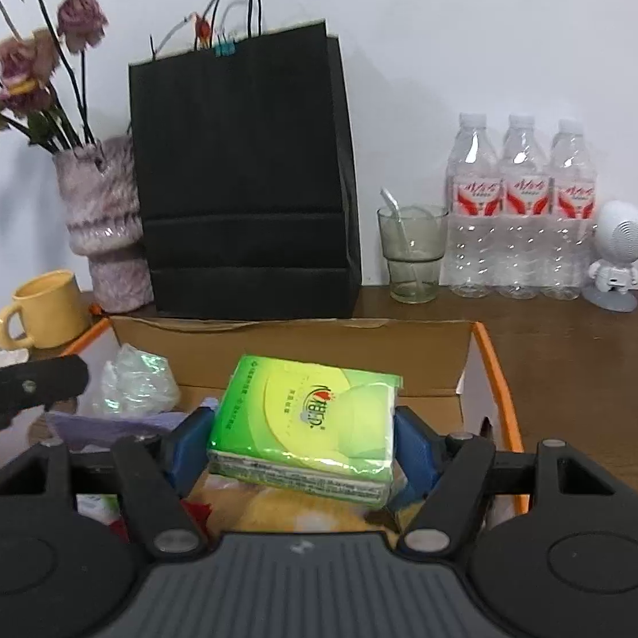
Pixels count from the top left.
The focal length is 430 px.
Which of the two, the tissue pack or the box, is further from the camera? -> the box
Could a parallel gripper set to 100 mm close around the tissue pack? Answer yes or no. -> yes
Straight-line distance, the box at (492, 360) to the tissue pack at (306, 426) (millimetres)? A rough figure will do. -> 176 mm
